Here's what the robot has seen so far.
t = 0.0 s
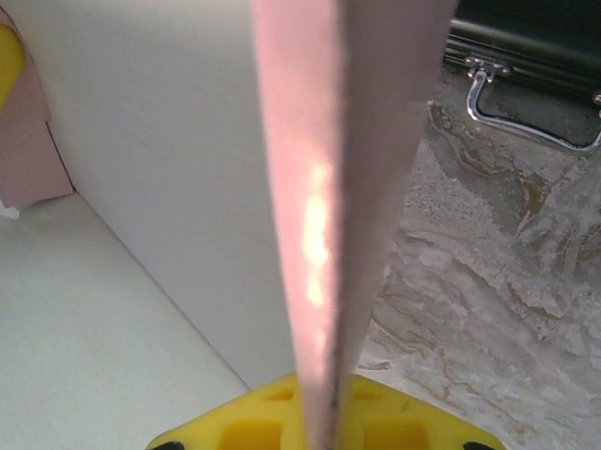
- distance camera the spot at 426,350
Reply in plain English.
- The z-distance from the camera to the spot at 426,350 is 0.304 m.
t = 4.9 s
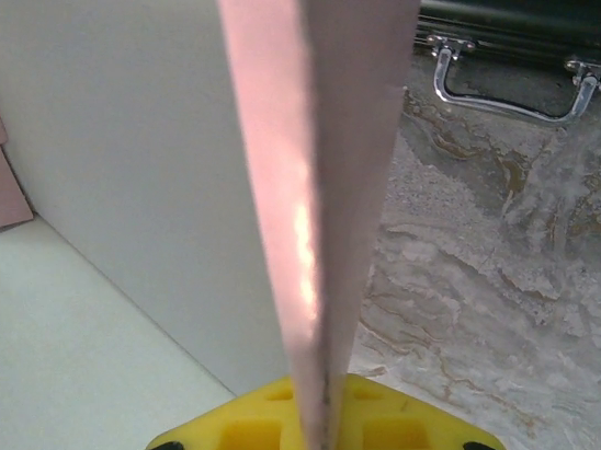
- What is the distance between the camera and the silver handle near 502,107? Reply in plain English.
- The distance between the lens and the silver handle near 502,107 is 0.305 m.
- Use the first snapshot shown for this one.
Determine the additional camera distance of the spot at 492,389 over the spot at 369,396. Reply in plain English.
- The distance from the camera to the spot at 492,389 exceeds that to the spot at 369,396 by 0.206 m.
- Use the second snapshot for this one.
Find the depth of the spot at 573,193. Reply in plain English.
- Measured from the camera, the spot at 573,193 is 0.283 m away.
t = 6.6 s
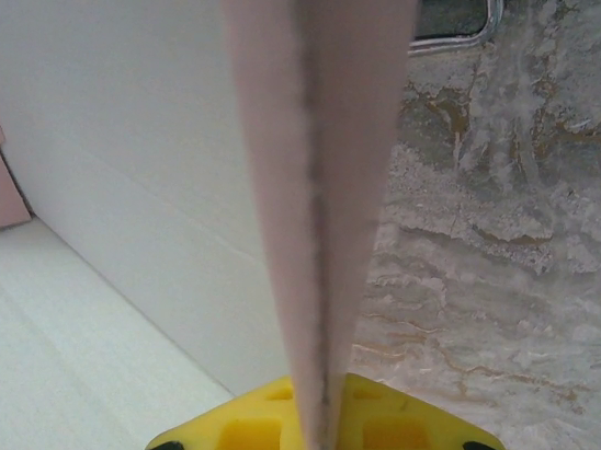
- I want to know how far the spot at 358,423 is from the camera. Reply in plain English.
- The distance between the camera and the spot at 358,423 comes out to 0.067 m.
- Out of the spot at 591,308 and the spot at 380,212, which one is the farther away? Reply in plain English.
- Comparing the spot at 591,308 with the spot at 380,212, the object at greater depth is the spot at 380,212.
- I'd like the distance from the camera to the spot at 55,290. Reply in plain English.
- The spot at 55,290 appears at a camera distance of 0.181 m.
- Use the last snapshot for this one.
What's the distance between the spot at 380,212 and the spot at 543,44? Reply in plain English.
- The actual distance between the spot at 380,212 and the spot at 543,44 is close to 0.133 m.
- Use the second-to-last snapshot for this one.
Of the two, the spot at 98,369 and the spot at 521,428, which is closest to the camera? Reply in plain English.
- Between the spot at 98,369 and the spot at 521,428, the lens is nearest to the spot at 98,369.
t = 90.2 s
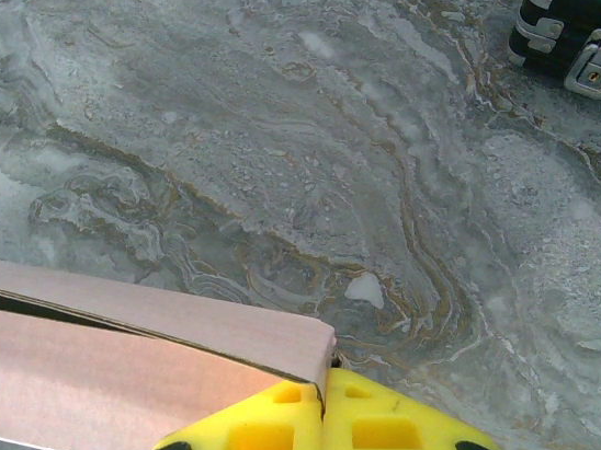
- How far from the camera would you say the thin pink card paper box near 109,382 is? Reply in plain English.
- From where the picture was taken, the thin pink card paper box near 109,382 is about 0.099 m away.
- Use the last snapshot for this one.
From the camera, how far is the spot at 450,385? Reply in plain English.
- The z-distance from the camera to the spot at 450,385 is 0.208 m.
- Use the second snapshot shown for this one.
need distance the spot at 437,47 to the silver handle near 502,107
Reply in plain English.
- Straight-line distance, the spot at 437,47 to the silver handle near 502,107: 0.065 m.
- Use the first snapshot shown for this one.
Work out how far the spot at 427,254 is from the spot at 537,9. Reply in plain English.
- The real-world distance between the spot at 427,254 and the spot at 537,9 is approximately 0.185 m.
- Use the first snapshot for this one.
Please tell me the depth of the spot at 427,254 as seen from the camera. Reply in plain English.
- The spot at 427,254 lies at roughly 0.323 m from the camera.
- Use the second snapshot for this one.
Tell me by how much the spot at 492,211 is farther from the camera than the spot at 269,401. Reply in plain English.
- Subtracting the depth of the spot at 269,401 from that of the spot at 492,211 gives 0.218 m.
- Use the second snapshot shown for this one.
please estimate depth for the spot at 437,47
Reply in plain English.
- The estimated depth of the spot at 437,47 from the camera is 0.305 m.
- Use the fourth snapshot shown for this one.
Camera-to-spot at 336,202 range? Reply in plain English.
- The distance between the camera and the spot at 336,202 comes out to 0.256 m.
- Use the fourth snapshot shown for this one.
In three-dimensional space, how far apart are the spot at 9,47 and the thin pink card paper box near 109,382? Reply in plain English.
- The actual distance between the spot at 9,47 and the thin pink card paper box near 109,382 is close to 0.361 m.
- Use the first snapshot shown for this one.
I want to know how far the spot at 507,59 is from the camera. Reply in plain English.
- The distance between the camera and the spot at 507,59 comes out to 0.305 m.
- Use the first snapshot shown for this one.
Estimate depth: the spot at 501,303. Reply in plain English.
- The spot at 501,303 appears at a camera distance of 0.298 m.
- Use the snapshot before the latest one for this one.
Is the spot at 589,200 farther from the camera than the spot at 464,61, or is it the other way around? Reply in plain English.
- Between the spot at 589,200 and the spot at 464,61, the greater distance from the camera belongs to the spot at 464,61.
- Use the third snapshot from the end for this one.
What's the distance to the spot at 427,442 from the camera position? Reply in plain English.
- The distance between the camera and the spot at 427,442 comes out to 0.063 m.
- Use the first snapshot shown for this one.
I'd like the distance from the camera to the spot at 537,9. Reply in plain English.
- The spot at 537,9 lies at roughly 0.284 m from the camera.
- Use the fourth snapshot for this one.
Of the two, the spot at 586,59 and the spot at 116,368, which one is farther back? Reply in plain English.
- Comparing the spot at 116,368 and the spot at 586,59, the more distant object is the spot at 586,59.
